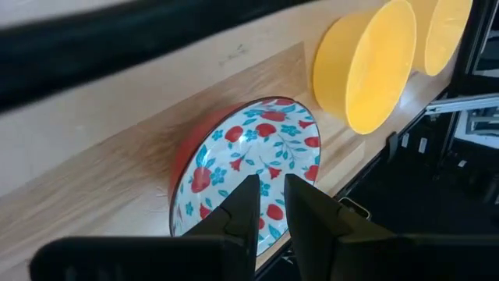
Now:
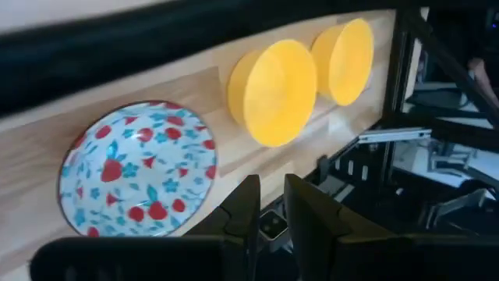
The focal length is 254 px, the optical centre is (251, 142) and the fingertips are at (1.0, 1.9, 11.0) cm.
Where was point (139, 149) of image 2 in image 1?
[227, 151]
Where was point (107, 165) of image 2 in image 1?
[197, 174]
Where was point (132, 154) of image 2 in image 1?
[220, 157]
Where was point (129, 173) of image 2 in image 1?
[218, 179]
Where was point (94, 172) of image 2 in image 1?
[186, 184]
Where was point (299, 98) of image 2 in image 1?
[389, 72]
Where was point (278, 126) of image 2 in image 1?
[366, 107]
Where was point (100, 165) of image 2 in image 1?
[191, 175]
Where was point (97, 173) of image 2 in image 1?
[188, 185]
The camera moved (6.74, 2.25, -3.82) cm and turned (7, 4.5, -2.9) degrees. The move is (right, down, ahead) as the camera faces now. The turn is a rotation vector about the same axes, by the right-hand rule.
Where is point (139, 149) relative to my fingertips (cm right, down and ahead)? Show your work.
Same point in image 1: (227, 151)
Lens distortion: small
Corrected for the turn = (227, 151) rotated by (-7, -4.5, 2.9) degrees = (205, 181)
Disparity in x = 205 - 139 = 66 px
Pixels from centre = 205 - 251 = -46 px
Depth = (focal length * move right - pixels from centre * move ahead) / disparity = (254 * 6.74 - (-46) * (-3.82)) / 66 = (1711.96 - 175.72) / 66 = 1536.24 / 66 = 23.3 cm
Right of the camera = (x - centre x) * depth / focal length = (139 - 251) * 23.3 / 254 = -10.3 cm
Down from the camera = (y - centre y) * depth / focal length = (149 - 142) * 23.3 / 254 = 0.6 cm
From the fingertips = (right, down, depth) - fingertips = (-10.3, 0.6, 23.3) - (1.0, 1.9, 11.0) = (-11.3, -1.3, 12.3) cm
Between the fingers? no
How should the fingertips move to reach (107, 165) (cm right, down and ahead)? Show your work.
Same point in image 1: (197, 174)
Lens distortion: small
Corrected for the turn = (197, 174) rotated by (-7, -4.5, 2.9) degrees = (172, 204)
Disparity in x = 172 - 107 = 65 px
Pixels from centre = 172 - 251 = -79 px
Depth = (focal length * move right - pixels from centre * move ahead) / disparity = (254 * 6.74 - (-79) * (-3.82)) / 65 = (1711.96 - 301.78) / 65 = 1410.18 / 65 = 21.7 cm
Right of the camera = (x - centre x) * depth / focal length = (107 - 251) * 21.7 / 254 = -12.3 cm
Down from the camera = (y - centre y) * depth / focal length = (165 - 142) * 21.7 / 254 = 2.0 cm
From the fingertips = (right, down, depth) - fingertips = (-12.3, 2.0, 21.7) - (1.0, 1.9, 11.0) = (-13.3, 0.1, 10.7) cm
Between the fingers? no
